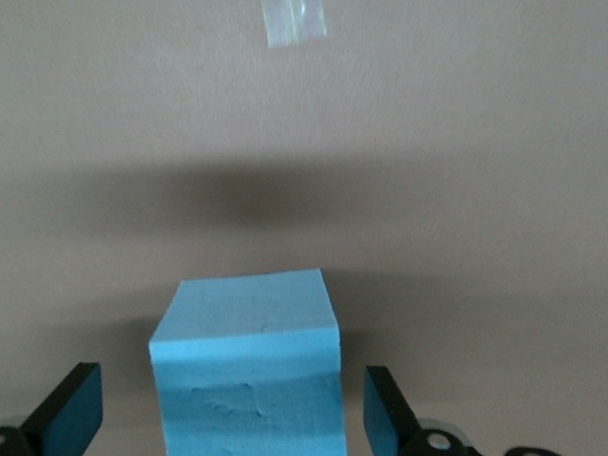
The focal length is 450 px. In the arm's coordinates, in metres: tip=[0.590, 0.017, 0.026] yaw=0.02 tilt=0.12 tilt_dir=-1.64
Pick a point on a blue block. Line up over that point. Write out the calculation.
Blue block: pixel (248, 386)
Going straight down, the gripper lands at: (234, 374)
Error right in the image ≈ 0.006 m
Error up in the image ≈ 0.011 m, ignoring height (the point only appears below the landing spot because of the viewpoint)
Image right, in the arm's axes = (cos(yaw), sin(yaw)) = (cos(0.02), sin(0.02)) = (1.000, 0.020)
Image up, in the arm's axes = (-sin(yaw), cos(yaw)) = (-0.020, 1.000)
Move = error right × image right + error up × image up = 0.006 × (1.000, 0.020) + 0.011 × (-0.020, 1.000) = (0.006, 0.011) m
New position = tip + move = (0.590, 0.017) + (0.006, 0.011) = (0.596, 0.028) m
Distance to move = √(0.006² + 0.011²) = 0.013 m
Lined up before the move (within 0.02 m)? 0.013 < 0.02, so yes
